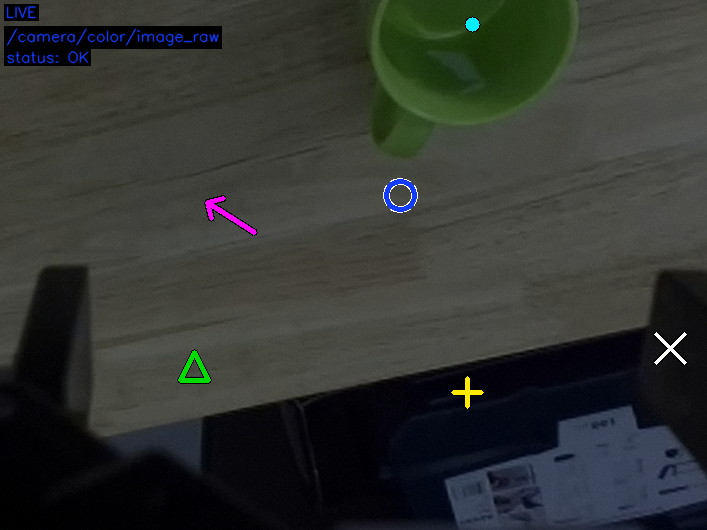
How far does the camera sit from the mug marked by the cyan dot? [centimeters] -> Depth: 53.1 centimetres.
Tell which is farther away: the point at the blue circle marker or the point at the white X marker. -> Looks like the point at the blue circle marker.
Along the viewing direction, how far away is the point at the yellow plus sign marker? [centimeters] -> 98.9 centimetres or so.
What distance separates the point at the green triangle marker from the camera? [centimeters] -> 65.7 centimetres, roughly.
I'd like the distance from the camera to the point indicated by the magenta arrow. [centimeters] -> That's 58.7 centimetres.
